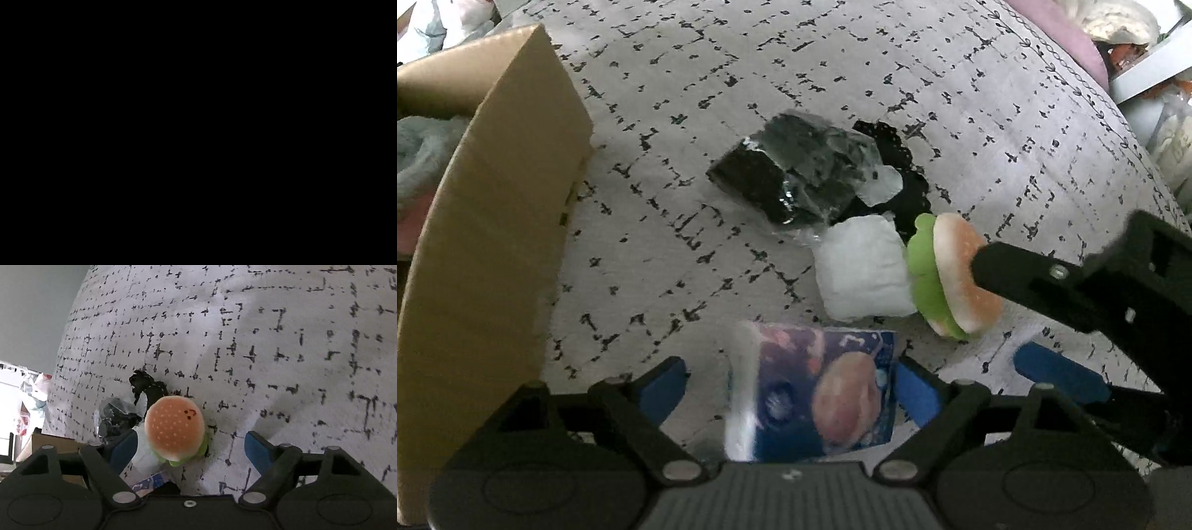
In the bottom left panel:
- How wide is the plush burger @ (175, 430) from the gripper's point of view? Answer in a sentence.
- From the image, the width of the plush burger @ (175, 430) is estimated at 47 millimetres.
